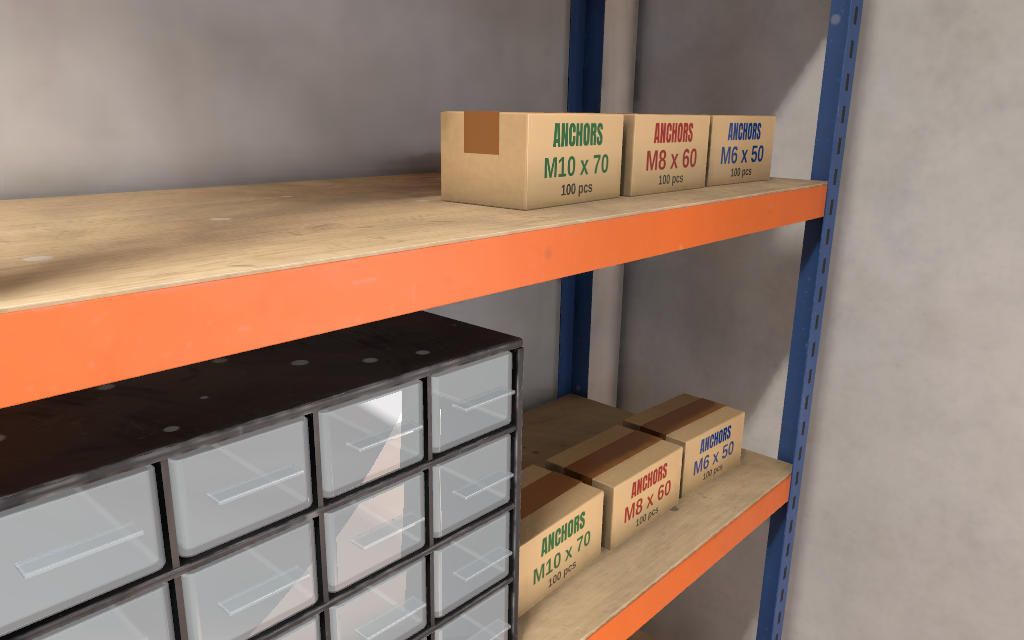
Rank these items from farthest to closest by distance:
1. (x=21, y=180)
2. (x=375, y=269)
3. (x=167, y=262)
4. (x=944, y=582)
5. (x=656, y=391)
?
(x=656, y=391)
(x=944, y=582)
(x=21, y=180)
(x=375, y=269)
(x=167, y=262)

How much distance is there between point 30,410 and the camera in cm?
46.2

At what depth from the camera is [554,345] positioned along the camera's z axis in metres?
1.293

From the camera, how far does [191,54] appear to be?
0.756 m

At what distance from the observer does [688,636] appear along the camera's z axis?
4.804 feet

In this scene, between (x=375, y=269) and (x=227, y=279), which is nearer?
(x=227, y=279)

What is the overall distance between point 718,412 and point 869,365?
0.269 metres

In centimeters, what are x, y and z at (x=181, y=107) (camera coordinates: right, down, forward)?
(-33.0, -21.2, 75.9)

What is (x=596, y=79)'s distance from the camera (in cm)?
119.0

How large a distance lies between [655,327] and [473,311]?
16.09 inches

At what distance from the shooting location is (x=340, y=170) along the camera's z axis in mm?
910

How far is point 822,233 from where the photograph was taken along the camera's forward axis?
96.3 centimetres

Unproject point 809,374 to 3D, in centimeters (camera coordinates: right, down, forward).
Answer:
(40.1, 7.4, 102.5)

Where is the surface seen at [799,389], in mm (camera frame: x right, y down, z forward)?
(401, 97, 1060)

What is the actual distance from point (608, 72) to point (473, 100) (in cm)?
31.9

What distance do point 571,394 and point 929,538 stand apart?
58.8 centimetres

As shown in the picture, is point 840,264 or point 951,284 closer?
point 951,284

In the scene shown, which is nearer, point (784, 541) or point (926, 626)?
point (784, 541)

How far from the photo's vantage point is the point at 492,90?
1071 millimetres

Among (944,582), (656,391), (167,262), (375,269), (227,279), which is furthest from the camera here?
(656,391)

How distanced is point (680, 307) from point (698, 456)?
1.335 ft

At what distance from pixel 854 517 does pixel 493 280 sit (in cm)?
93.3

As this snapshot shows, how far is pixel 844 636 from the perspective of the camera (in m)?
1.247
